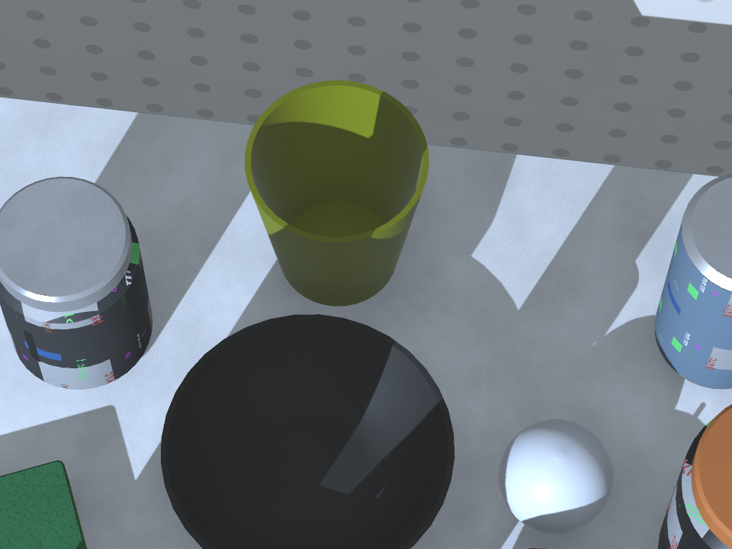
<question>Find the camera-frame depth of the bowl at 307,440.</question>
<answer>46.7in or so.</answer>
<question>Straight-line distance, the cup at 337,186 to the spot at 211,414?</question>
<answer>They're about 5.7in apart.</answer>
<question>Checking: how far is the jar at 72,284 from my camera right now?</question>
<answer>Close to 43.7in.</answer>
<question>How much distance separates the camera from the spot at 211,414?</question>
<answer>Roughly 46.3in.</answer>
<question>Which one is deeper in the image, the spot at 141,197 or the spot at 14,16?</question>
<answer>Probably the spot at 14,16.</answer>
